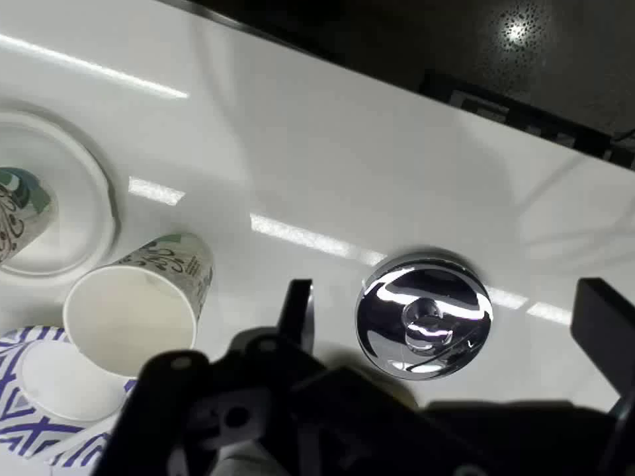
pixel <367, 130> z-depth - 16.0 inches
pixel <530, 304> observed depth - 17.7 inches
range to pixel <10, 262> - 18.1 inches
